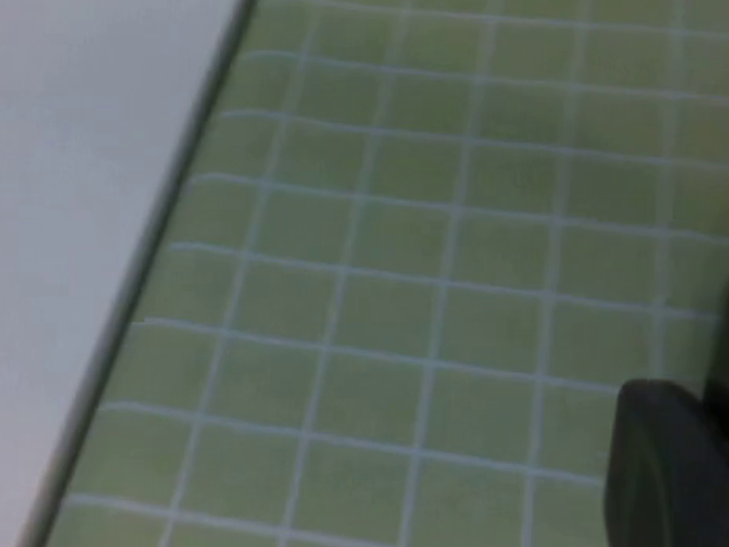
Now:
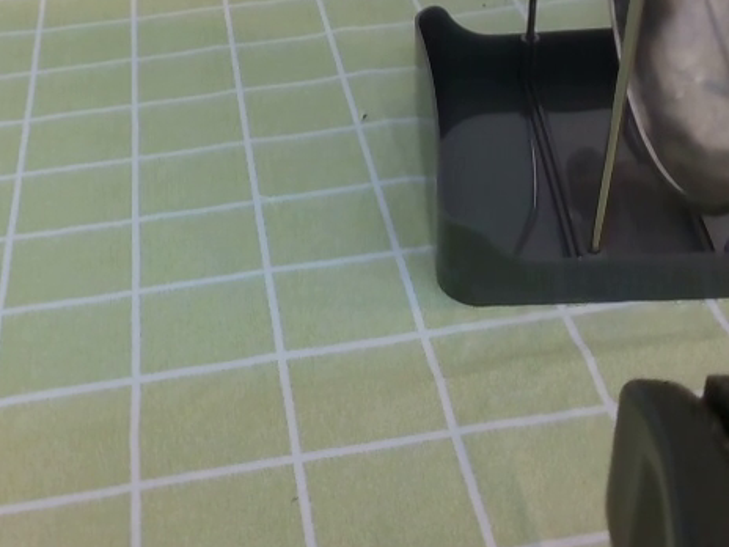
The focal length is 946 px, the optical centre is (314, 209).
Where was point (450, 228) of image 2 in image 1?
hidden
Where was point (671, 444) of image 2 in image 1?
on the gripper
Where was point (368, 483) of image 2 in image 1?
out of view
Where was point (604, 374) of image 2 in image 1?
out of view
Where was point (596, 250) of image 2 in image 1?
out of view
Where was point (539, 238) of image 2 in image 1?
out of view
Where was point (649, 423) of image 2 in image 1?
on the gripper
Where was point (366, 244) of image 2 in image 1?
hidden
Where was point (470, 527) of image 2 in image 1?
out of view
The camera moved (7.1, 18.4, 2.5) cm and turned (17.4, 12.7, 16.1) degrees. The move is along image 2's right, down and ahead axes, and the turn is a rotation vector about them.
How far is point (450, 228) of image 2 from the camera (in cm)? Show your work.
Match in image 1: hidden, so can't triangulate
Depth by eye ≈ 32.6 cm
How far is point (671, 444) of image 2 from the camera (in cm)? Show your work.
Match in image 1: it moves with the camera, so can't triangulate
Depth by eye ≈ 9.3 cm
